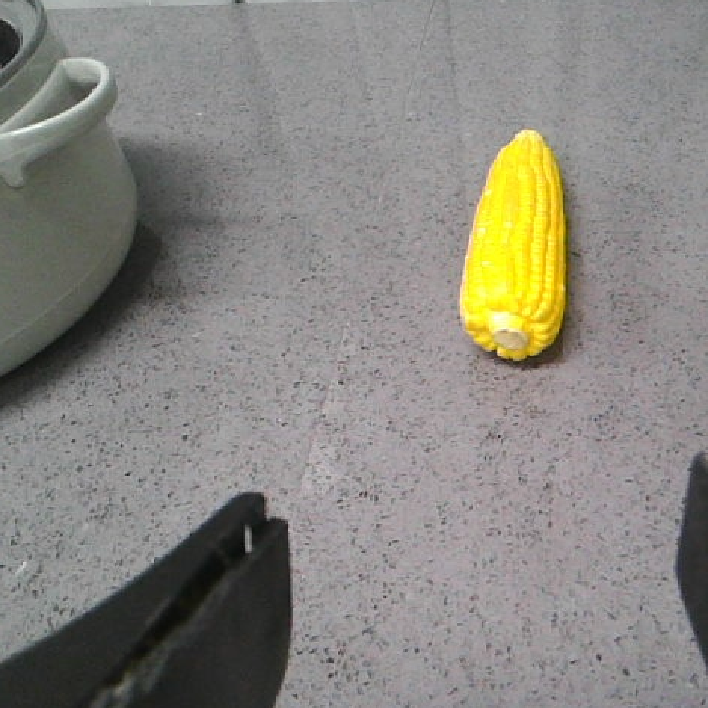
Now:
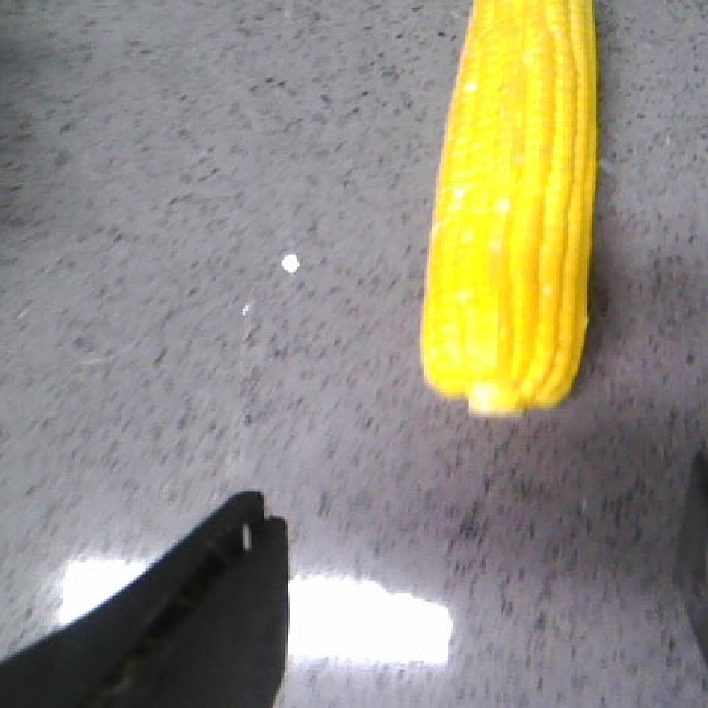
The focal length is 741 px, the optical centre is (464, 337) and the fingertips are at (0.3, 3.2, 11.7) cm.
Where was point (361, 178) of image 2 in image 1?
[421, 265]
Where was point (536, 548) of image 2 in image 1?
[542, 443]
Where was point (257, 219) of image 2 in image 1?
[355, 286]
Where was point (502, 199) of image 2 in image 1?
[507, 222]
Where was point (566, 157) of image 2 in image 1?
[545, 211]
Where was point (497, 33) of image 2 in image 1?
[502, 170]
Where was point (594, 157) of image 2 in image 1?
[562, 223]
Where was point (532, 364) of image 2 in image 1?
[529, 293]
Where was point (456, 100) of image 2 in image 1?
[481, 200]
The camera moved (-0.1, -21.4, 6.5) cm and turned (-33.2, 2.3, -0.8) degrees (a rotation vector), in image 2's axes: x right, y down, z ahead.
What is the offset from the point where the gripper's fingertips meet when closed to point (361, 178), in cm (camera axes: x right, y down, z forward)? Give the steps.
Same point in image 1: (421, 265)
Lens distortion: small
Corrected for the turn = (421, 265) rotated by (33.2, -2.3, 0.8) degrees = (379, -260)
Parallax in y = -260 - 178 = -438 px
Pixels from centre = -260 - 337 = -597 px
Depth = (focal length * move down - pixels from centre * move ahead) / parallax = (741 * (-21.4) - (-597) * 6.5) / (-438) = (-15857.4 - (-3880.5)) / (-438) = -11976.9 / (-438) = 27.3 cm
Right of the camera = (x - centre x) * depth / focal length = (361 - 464) * 27.3 / 741 = -3.8 cm
Down from the camera = (y - centre y) * depth / focal length = (178 - 337) * 27.3 / 741 = -5.9 cm
Offset = (right, down, depth) - fingertips = (-3.8, -5.9, 27.3) - (0.3, 3.2, 11.7) = (-4.1, -9.1, 15.6) cm
If I closed now, would that point be between the fingertips? no
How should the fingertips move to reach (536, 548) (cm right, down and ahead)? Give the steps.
Same point in image 1: (542, 443)
Lens distortion: small
Corrected for the turn = (542, 443) rotated by (33.2, -2.3, 0.8) degrees = (519, -8)
Parallax in y = -8 - 548 = -556 px
Pixels from centre = -8 - 337 = -345 px
Depth = (focal length * move down - pixels from centre * move ahead) / parallax = (741 * (-21.4) - (-345) * 6.5) / (-556) = (-15857.4 - (-2242.5)) / (-556) = -13614.9 / (-556) = 24.5 cm
Right of the camera = (x - centre x) * depth / focal length = (536 - 464) * 24.5 / 741 = 2.4 cm
Down from the camera = (y - centre y) * depth / focal length = (548 - 337) * 24.5 / 741 = 7.0 cm
Offset = (right, down, depth) - fingertips = (2.4, 7.0, 24.5) - (0.3, 3.2, 11.7) = (2.1, 3.8, 12.8) cm
If I closed now, would that point be between the fingertips? no
